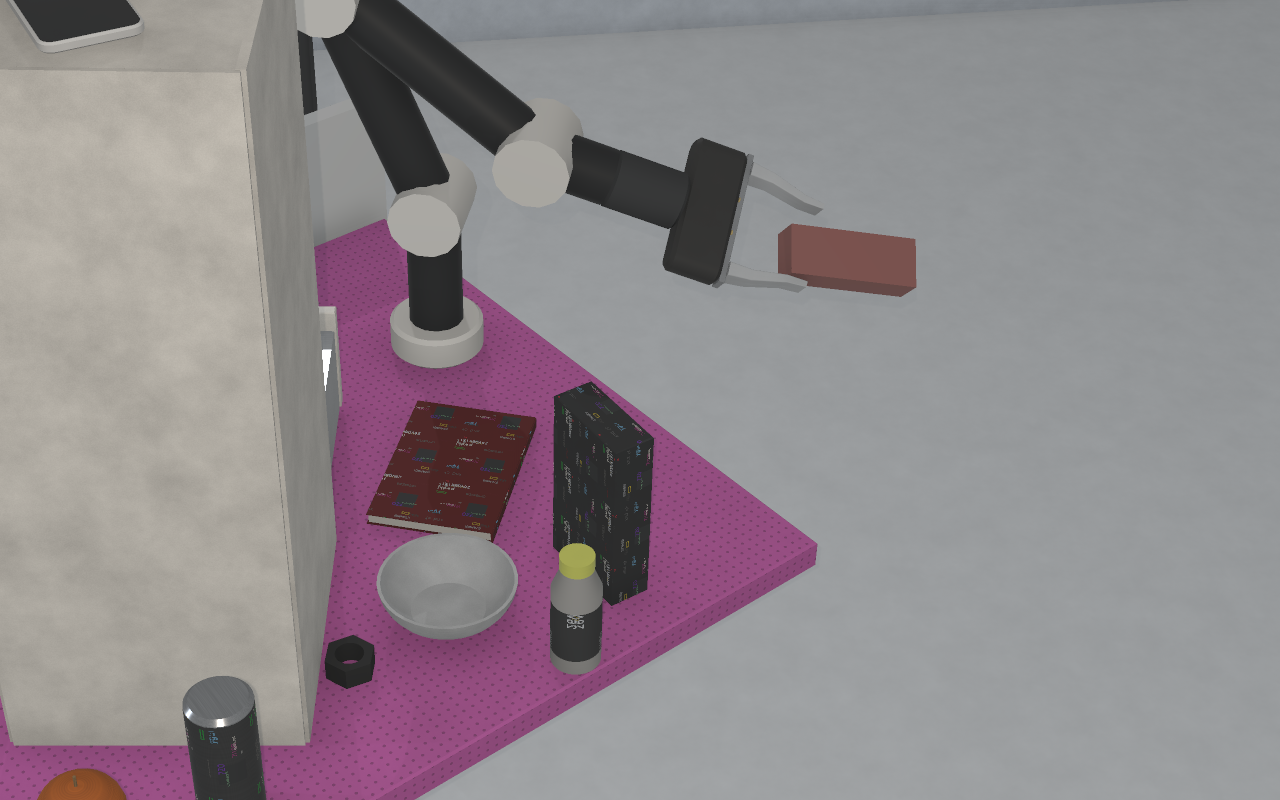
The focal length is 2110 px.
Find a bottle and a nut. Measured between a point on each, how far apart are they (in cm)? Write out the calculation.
Bottle: at (576, 611), depth ~ 174.1 cm
Nut: at (352, 670), depth ~ 175.5 cm
Gap in the image plane ~ 19.4 cm
Depth gap = 175.5 - 174.1 = 1.4 cm
Total distance = sqrt(gap in the image plane**2 + depth gap**2) = sqrt(19.4**2 + 1.4**2) = 19.5 cm
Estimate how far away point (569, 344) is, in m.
3.746
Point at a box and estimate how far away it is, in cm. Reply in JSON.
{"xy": [603, 487], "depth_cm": 178.6}
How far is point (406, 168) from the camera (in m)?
1.996
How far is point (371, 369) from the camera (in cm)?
211.4
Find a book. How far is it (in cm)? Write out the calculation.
Pixel: (452, 471)
Opposite edges: (390, 461), (515, 480)
Size in the image = sqrt((515 - 390)**2 + (480 - 461)**2) = 126 px
Real size ~ 12.0 cm
Depth = focal length * real size / size in the image = 2110 * 12.0 / 126 = 201.0 cm
